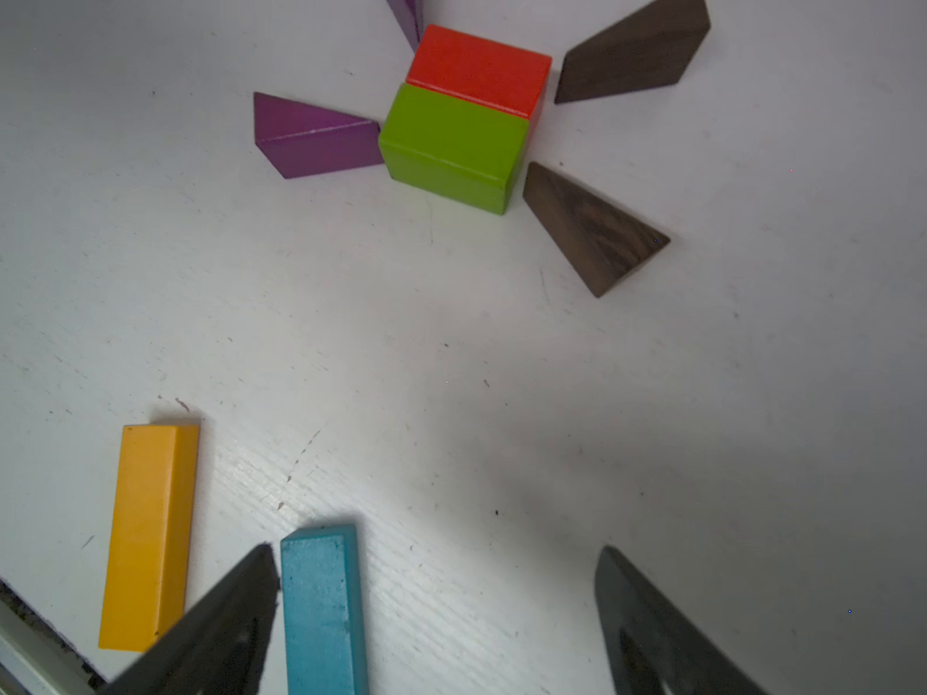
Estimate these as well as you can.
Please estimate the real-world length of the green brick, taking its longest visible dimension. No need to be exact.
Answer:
close to 62 millimetres
